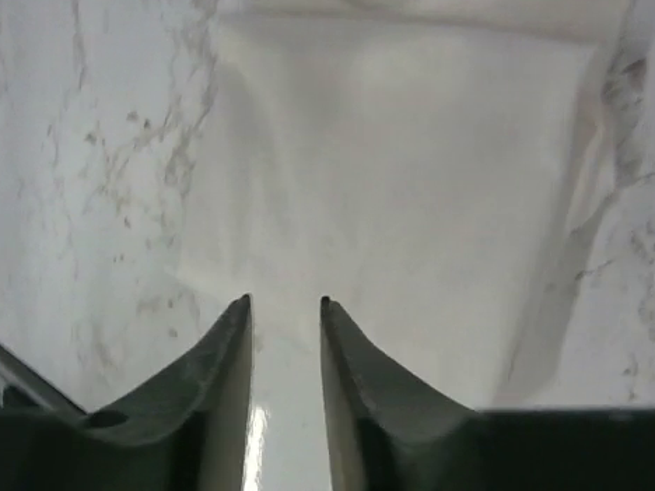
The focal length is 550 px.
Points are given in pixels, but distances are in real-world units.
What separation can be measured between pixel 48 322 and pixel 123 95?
0.27 m

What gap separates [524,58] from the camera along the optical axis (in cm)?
25.0

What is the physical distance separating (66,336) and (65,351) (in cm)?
1.9

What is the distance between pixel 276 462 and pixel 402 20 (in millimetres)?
316

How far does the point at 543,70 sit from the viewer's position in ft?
0.81

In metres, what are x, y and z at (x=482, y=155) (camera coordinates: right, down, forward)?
(0.073, -0.042, 0.262)

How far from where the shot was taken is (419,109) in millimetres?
272

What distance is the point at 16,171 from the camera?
0.56 metres

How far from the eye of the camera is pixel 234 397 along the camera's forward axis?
9.0cm

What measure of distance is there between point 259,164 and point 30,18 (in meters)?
0.35

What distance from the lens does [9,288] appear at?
0.61 metres

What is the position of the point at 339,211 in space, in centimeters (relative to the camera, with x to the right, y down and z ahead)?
(0.6, -1.9, 30.3)

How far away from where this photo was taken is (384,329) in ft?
0.99

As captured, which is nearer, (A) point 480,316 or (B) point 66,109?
(A) point 480,316

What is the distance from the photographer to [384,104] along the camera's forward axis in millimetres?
280

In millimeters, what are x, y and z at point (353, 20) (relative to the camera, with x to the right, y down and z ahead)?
(14, -125, 303)

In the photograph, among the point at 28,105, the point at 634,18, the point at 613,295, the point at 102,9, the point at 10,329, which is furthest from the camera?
the point at 10,329

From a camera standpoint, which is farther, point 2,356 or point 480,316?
point 2,356

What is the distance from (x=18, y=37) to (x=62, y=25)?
8.1cm

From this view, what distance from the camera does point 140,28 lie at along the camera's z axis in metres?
0.42

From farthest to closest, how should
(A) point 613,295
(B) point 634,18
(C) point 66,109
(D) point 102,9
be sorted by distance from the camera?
(C) point 66,109 > (D) point 102,9 > (A) point 613,295 > (B) point 634,18

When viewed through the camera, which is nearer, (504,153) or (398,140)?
(504,153)

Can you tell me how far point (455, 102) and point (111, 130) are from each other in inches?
12.52
